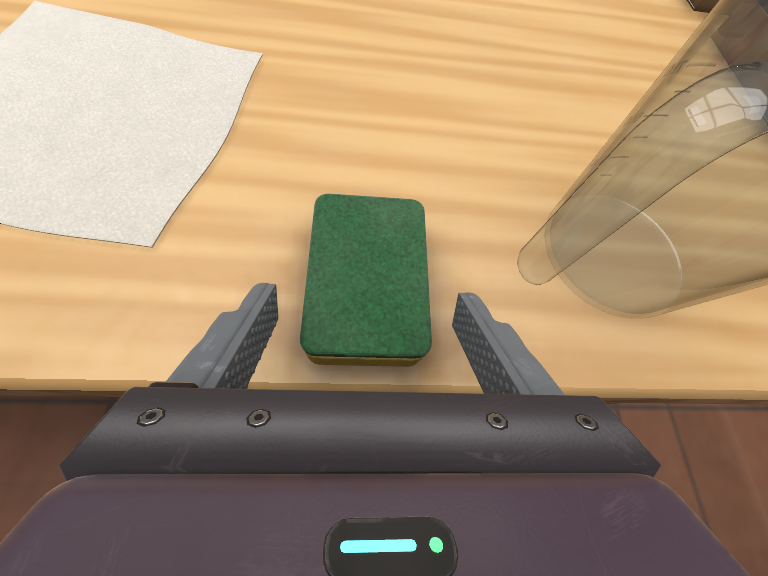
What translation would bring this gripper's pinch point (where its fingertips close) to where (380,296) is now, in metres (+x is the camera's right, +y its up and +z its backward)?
(0.006, 0.004, -0.003)

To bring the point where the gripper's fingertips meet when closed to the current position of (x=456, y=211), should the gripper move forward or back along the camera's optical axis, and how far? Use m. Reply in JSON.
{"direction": "forward", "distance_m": 0.070}

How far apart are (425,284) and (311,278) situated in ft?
0.196

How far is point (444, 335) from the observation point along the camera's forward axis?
0.642ft

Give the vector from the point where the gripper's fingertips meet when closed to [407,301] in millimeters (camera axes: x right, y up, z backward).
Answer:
(20, 2, -4)

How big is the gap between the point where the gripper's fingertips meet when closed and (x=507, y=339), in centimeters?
6.9

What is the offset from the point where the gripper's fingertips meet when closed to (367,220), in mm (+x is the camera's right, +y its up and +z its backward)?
(-1, 47, -21)

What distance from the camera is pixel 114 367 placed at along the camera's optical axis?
0.560ft

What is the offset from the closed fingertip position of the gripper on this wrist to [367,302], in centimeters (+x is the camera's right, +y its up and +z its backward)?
(0.0, 0.1, -0.1)

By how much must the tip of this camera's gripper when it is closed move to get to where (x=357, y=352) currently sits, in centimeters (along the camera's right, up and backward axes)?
(-0.5, -2.2, 0.9)

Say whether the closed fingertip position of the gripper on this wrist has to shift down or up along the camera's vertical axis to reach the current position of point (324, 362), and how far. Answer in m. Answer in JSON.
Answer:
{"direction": "down", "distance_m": 0.031}

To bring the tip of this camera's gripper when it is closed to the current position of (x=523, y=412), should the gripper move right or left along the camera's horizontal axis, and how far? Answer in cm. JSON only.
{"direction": "right", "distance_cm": 4.0}

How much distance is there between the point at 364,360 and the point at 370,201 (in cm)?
9.1

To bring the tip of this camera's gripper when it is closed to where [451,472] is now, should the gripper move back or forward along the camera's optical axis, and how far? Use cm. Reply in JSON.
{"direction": "back", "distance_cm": 10.3}

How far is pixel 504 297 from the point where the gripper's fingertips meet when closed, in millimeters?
98

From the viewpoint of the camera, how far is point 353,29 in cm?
30.6

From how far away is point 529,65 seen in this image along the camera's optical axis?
31.1 centimetres

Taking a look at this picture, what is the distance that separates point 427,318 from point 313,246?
0.235 feet

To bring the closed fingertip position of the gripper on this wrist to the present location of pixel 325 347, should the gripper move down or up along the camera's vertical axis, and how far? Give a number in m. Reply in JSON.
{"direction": "down", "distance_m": 0.019}

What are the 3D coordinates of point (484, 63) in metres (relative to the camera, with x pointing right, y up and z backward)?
(0.095, 0.212, -0.305)
